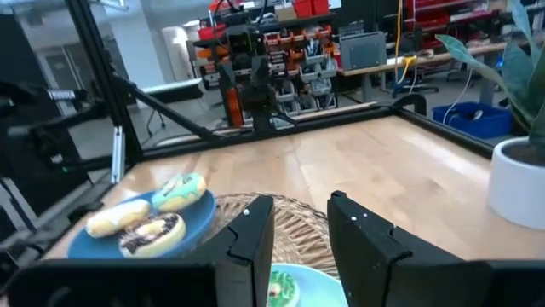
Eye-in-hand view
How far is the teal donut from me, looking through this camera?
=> Around 388mm
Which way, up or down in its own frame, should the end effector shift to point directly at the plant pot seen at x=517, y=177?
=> Down
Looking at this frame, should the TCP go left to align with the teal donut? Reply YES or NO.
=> YES
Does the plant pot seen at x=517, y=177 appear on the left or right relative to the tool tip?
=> Right
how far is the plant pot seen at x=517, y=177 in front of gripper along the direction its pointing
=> Around 156mm
